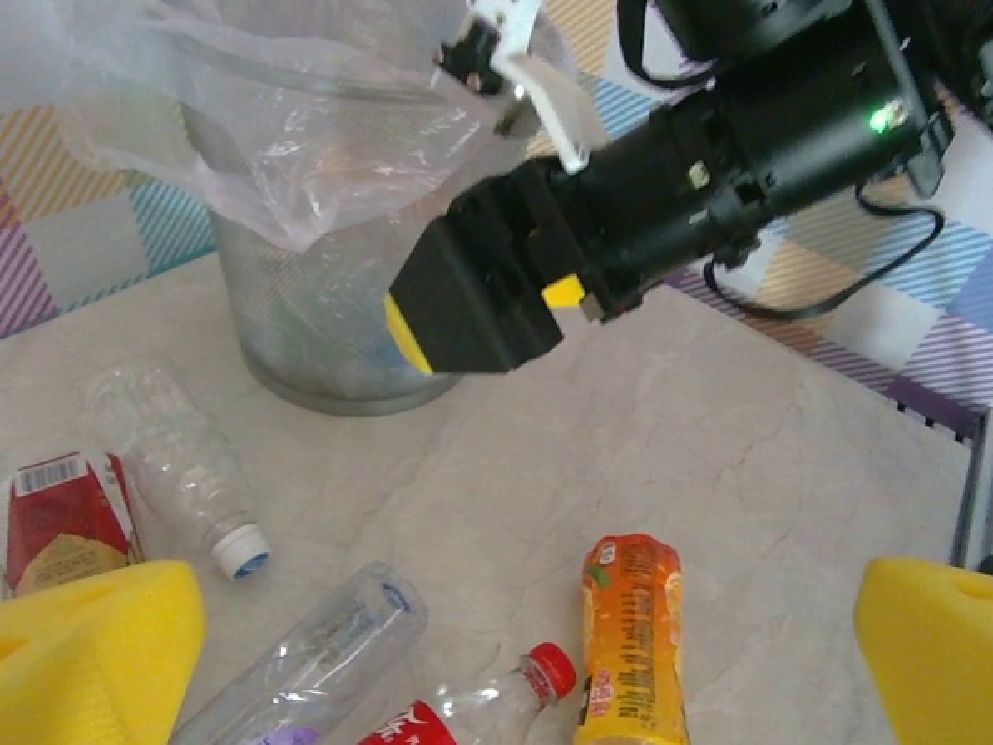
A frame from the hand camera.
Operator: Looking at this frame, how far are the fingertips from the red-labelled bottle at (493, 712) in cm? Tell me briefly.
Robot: It measures 32.8cm.
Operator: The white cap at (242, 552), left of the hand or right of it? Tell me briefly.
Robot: From what I can see, left.
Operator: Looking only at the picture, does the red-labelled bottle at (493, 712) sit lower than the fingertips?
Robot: Yes.
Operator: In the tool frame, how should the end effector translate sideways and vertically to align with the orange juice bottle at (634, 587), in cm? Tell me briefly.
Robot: Move the gripper 6.6cm right and 22.5cm down.
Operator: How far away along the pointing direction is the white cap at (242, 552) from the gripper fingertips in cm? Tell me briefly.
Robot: 23.5cm more.
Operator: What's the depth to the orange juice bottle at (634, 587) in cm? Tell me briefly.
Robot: Roughly 38.6cm.
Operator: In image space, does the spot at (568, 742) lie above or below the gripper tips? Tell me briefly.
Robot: The spot at (568, 742) appears below the gripper tips in the frame.
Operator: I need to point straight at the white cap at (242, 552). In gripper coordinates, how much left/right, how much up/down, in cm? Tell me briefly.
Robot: It's 17.2cm left and 21.5cm down in the gripper's frame.
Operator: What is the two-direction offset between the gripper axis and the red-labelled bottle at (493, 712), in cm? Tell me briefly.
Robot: Move 1.7cm left and 27.8cm down.
